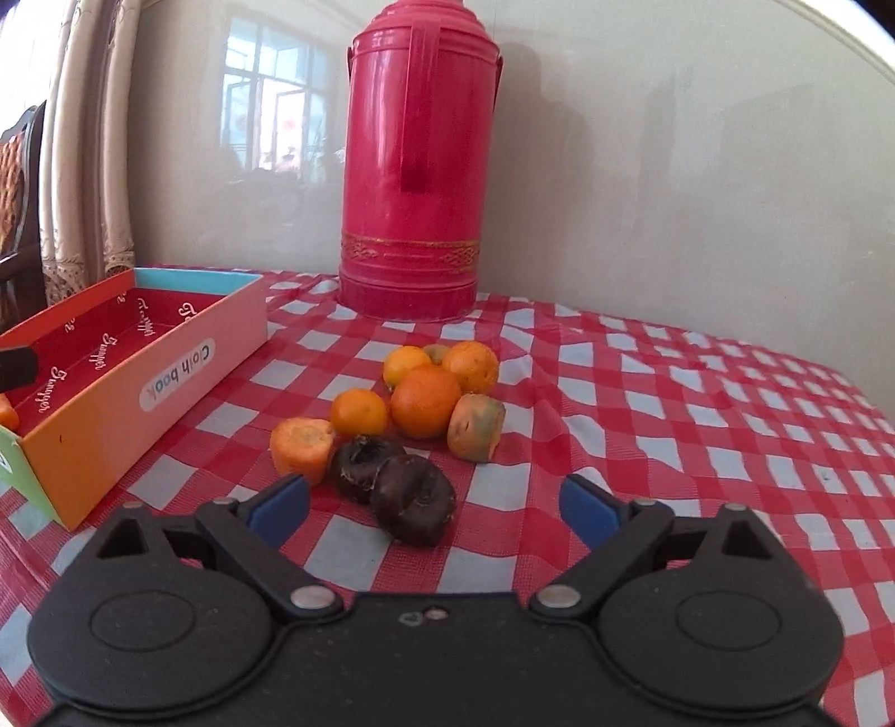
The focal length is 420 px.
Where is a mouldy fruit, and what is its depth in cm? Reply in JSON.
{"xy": [476, 428], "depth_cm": 21.4}
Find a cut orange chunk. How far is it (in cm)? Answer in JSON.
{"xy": [302, 445], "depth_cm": 18.8}
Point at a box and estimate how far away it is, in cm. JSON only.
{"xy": [112, 425], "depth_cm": 16.7}
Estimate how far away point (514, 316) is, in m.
0.430
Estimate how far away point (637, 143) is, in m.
0.404
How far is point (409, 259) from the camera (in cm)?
37.5
